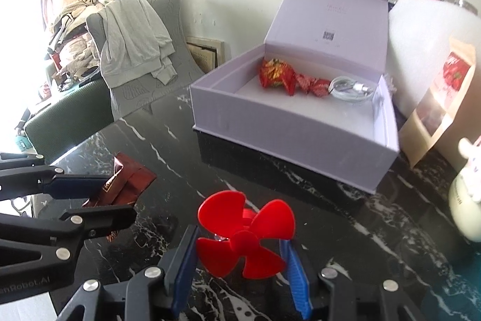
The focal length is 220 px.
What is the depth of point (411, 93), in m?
0.264
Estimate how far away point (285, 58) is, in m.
0.345
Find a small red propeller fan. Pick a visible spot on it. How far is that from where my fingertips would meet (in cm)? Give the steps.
Where the fingertips would meet: pixel (241, 233), depth ≈ 12.9 cm
Small red propeller fan: pixel (222, 214), depth ≈ 10.1 cm
Ahead = object depth - fingertip depth = 10.1 - 12.9 = -2.8 cm
Right of the fingertips ≈ -0.9 cm
Down from the fingertips ≈ -1.8 cm
Total distance = √(ahead² + right² + down²) = √((-2.8)² + (-0.9)² + (-1.8)²) = 3.4 cm
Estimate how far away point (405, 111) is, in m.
0.291
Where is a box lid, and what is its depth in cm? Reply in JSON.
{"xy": [333, 12], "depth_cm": 30.2}
